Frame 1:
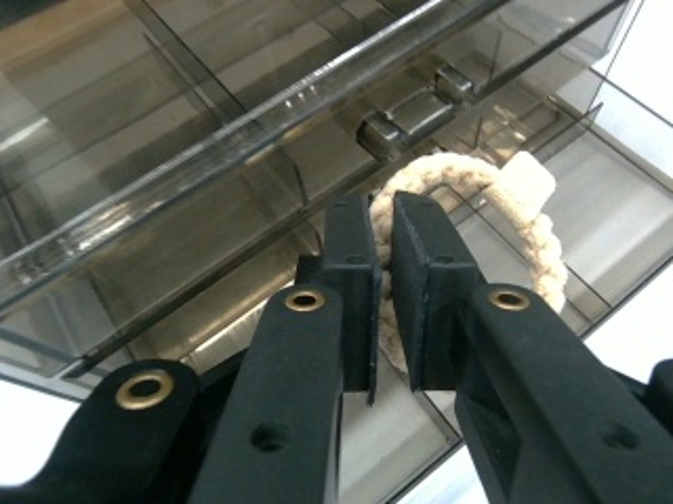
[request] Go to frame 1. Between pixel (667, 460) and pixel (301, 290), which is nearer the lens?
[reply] Pixel (667, 460), by the look of it.
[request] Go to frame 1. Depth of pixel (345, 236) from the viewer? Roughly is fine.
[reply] That's 9 centimeters.
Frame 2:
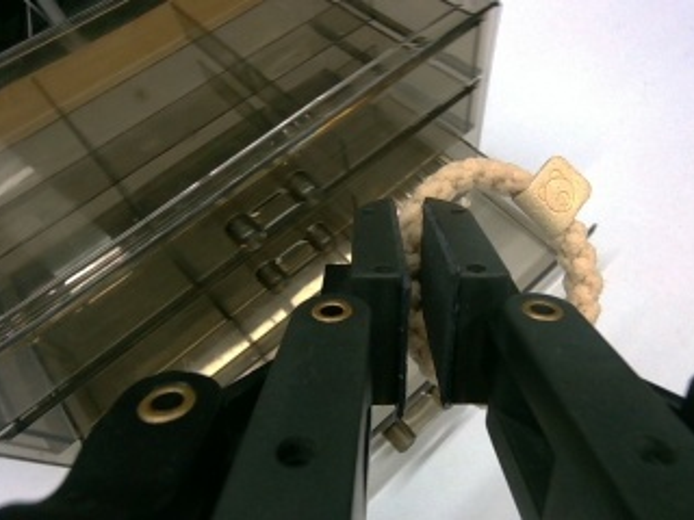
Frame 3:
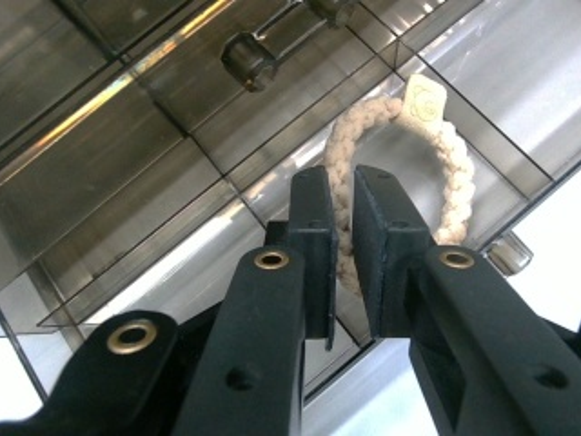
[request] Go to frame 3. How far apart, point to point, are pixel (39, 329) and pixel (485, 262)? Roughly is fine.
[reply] ~15 centimeters
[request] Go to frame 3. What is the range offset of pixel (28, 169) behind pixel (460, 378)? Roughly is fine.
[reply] My estimate is 2 centimeters.
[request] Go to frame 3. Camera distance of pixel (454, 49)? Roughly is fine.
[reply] Somewhere near 14 centimeters.
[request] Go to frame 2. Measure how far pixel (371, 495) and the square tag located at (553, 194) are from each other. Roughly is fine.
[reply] Straight line: 15 centimeters.
